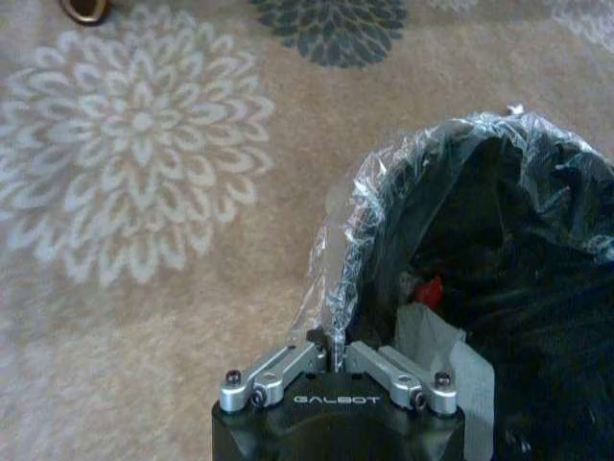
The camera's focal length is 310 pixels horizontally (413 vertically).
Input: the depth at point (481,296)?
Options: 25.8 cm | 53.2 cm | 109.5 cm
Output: 25.8 cm
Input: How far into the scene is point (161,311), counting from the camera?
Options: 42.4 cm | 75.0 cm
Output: 42.4 cm
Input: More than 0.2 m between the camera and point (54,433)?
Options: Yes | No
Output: Yes
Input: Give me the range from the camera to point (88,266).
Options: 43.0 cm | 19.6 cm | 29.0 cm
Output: 43.0 cm
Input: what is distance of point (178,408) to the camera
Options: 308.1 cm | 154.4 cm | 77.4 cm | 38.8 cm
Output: 38.8 cm
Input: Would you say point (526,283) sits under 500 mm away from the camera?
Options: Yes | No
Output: Yes
